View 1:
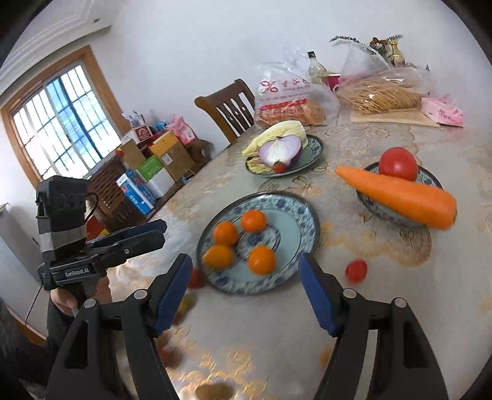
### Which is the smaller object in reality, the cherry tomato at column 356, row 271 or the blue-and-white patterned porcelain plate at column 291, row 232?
cherry tomato

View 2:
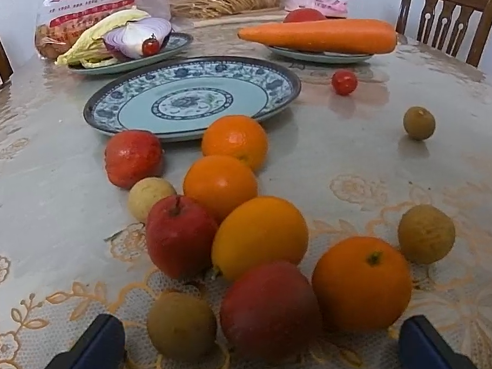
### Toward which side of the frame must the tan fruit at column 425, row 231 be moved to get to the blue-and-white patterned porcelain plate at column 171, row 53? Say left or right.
left

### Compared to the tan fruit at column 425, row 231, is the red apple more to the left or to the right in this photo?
left

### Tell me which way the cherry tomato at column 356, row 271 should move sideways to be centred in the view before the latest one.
left

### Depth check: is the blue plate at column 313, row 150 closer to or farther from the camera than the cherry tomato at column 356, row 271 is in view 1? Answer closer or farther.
farther

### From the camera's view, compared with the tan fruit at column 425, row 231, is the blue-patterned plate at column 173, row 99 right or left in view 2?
left

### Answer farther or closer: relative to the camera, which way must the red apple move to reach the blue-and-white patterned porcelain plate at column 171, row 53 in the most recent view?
farther

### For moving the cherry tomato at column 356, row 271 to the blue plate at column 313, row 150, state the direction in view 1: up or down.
up

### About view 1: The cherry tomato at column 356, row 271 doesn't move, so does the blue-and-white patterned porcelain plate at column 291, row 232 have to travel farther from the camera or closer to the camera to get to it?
closer

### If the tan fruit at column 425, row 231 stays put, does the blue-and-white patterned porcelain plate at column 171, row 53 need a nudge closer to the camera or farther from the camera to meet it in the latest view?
closer

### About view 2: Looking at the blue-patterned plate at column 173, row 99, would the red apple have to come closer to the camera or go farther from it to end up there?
farther

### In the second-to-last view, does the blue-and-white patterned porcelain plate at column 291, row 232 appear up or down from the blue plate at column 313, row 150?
down

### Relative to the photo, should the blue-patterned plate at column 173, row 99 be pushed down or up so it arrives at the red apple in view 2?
down

